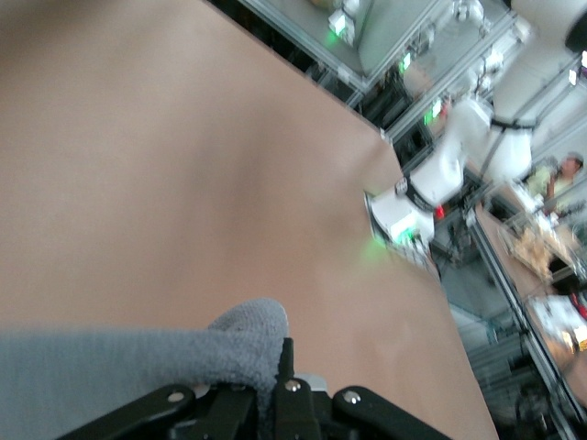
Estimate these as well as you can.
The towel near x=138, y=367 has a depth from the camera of 14.2 cm.
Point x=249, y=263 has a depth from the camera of 61.1 cm.
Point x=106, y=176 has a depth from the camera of 54.0 cm.
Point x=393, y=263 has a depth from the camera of 92.7 cm.
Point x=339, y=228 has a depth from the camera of 87.2 cm.
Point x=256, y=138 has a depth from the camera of 89.2 cm.
